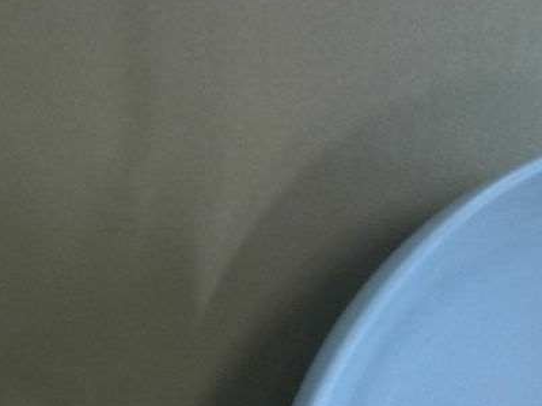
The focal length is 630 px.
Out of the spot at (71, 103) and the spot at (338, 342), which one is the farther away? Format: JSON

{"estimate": "spot at (338, 342)"}

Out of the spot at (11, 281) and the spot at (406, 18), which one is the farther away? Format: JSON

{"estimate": "spot at (406, 18)"}

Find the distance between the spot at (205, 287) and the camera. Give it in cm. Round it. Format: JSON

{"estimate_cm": 15}

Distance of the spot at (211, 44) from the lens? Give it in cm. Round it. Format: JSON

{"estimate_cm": 14}

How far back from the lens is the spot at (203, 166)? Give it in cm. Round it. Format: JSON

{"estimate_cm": 14}

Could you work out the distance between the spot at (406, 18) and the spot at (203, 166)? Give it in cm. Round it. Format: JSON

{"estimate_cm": 6}

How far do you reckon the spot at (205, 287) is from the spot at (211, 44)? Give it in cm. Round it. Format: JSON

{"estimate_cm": 6}

